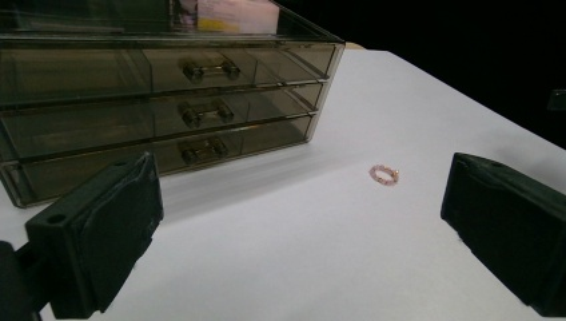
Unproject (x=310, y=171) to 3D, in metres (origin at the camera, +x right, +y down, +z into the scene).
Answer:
(0.025, 0.010, 0.263)

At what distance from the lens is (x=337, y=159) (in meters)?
0.29

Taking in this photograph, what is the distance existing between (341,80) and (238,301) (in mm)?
358

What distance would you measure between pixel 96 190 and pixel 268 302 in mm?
130

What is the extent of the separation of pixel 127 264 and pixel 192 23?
0.29m

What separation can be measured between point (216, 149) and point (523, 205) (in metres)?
0.20

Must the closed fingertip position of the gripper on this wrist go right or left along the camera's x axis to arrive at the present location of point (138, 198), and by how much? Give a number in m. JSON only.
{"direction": "left", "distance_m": 0.049}

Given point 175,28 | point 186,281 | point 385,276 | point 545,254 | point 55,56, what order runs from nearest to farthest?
point 545,254, point 55,56, point 186,281, point 385,276, point 175,28

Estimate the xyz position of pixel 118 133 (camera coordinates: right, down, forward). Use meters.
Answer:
(-0.103, -0.017, 0.179)

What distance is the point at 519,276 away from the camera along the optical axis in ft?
0.22

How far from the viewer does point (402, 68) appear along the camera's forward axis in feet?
1.84

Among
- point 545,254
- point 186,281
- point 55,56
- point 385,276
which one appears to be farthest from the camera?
point 385,276

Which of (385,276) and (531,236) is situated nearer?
(531,236)

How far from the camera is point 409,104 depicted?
0.44 meters

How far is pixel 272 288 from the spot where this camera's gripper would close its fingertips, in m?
0.10

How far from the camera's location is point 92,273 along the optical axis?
60 millimetres

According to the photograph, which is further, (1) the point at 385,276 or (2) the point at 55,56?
(1) the point at 385,276

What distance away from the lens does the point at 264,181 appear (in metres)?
0.24

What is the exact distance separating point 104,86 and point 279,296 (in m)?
0.15

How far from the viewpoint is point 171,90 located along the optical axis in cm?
18.1

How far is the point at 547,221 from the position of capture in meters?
0.06

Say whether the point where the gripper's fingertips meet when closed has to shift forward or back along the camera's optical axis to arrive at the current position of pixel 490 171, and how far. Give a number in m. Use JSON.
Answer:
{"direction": "back", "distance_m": 0.035}

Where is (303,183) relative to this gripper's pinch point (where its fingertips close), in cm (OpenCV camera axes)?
(0.8, 1.8, 13.7)

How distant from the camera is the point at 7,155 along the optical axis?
0.15m

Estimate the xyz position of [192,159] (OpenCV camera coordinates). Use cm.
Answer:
(-6.7, -0.1, 21.6)

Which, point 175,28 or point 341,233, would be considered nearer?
point 341,233

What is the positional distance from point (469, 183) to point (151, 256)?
166mm
